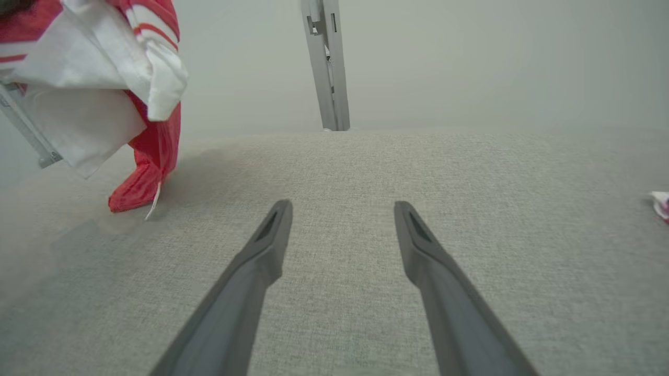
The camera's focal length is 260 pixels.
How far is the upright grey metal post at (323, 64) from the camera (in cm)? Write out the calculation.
Real span ≈ 7.8 cm
Endpoints: (311, 66), (344, 63)
Span in pixels = sqrt((344 - 311)^2 + (66 - 63)^2) = 33 px
Distance from the camera = focal length * real span / span in pixels = 260 * 7.8 / 33 = 61.5 cm
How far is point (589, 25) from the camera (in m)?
0.464
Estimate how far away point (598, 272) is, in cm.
15.8
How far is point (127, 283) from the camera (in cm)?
19.9
